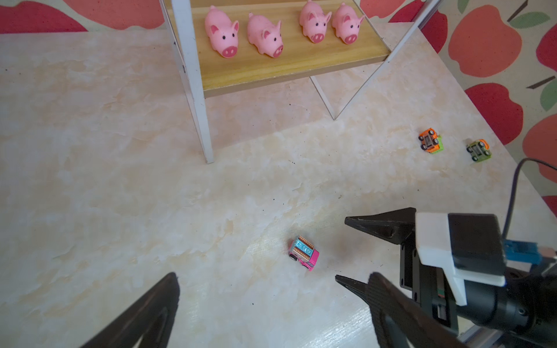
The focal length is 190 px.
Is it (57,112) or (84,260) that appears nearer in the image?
(84,260)

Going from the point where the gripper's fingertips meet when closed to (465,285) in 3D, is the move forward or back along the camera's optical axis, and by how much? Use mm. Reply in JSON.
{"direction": "forward", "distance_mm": 74}

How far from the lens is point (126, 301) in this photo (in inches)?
10.06

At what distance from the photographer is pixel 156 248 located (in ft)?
0.931

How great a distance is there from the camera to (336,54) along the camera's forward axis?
268 millimetres

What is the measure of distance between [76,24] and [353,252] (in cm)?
66.2

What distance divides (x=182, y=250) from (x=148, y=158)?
0.509 ft

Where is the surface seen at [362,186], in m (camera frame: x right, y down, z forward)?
(0.175, 0.031, 0.388)

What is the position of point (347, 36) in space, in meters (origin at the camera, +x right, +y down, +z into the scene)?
(0.101, -0.172, 0.267)

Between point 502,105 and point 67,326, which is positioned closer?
point 67,326

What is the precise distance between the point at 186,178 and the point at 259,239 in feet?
0.509

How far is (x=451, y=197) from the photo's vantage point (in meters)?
0.423

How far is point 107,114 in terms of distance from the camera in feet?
1.116

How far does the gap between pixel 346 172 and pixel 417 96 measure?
330mm

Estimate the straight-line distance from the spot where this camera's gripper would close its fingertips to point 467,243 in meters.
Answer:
0.139

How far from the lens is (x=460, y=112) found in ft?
1.745

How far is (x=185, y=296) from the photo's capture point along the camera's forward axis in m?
0.270

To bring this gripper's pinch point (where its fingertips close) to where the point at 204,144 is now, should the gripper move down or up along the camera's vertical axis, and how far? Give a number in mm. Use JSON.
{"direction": "up", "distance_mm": 86}

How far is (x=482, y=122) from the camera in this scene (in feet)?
1.758

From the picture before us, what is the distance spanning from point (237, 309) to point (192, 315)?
0.060 m

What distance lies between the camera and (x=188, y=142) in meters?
0.351

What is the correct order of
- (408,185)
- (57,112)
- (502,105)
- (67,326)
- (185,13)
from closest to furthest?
(185,13) → (67,326) → (57,112) → (408,185) → (502,105)

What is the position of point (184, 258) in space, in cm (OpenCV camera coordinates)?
(-13.2, 12.1, 28.6)

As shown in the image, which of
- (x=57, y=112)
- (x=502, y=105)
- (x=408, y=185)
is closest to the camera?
(x=57, y=112)

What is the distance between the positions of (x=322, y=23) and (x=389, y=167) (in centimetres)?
30.4

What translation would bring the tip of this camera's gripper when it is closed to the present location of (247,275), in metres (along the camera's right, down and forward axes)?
(-0.041, 0.098, 0.198)

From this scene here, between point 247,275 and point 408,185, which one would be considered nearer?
point 247,275
